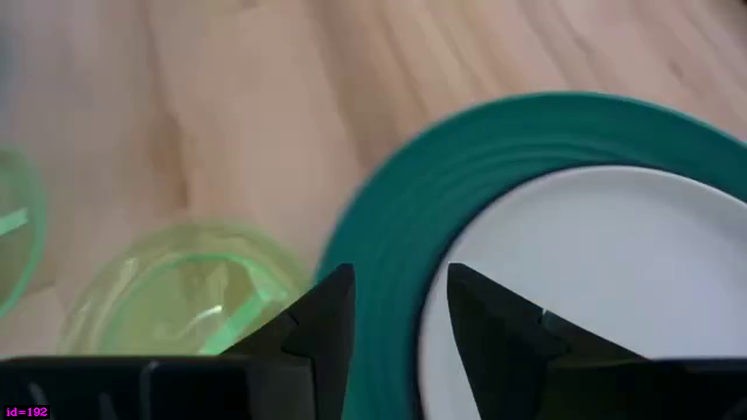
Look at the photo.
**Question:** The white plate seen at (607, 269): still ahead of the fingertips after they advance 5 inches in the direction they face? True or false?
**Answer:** False.

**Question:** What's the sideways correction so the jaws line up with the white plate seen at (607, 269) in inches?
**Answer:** 4.5 right

